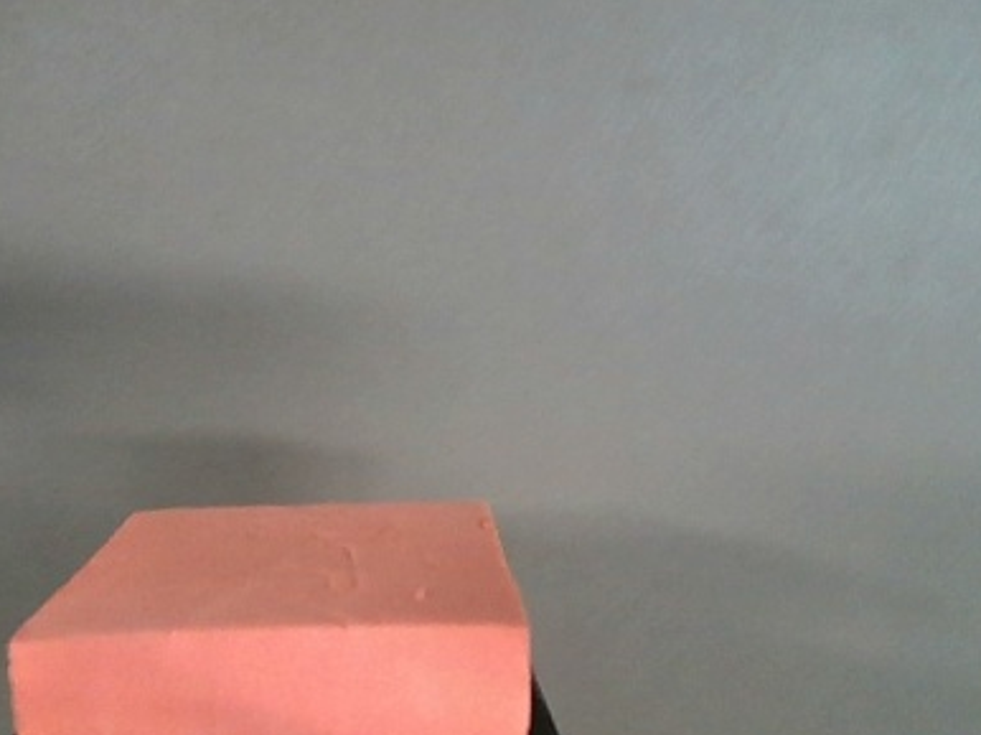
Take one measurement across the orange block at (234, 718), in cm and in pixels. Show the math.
True size ≈ 5.8 cm
Edges: (16, 718), (527, 718)
Size in pixels = 527 − 16 = 511 px
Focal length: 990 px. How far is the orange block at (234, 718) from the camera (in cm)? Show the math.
Depth = focal length × true size / size in pixels = 990 × 5.8 / 511 = 11.2 cm
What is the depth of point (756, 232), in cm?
23.5
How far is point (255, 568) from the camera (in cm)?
13.1
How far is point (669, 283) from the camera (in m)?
0.239
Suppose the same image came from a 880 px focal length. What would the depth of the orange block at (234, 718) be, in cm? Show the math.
Depth = focal length × true size / size in pixels = 880 × 5.8 / 511 = 10.0 cm
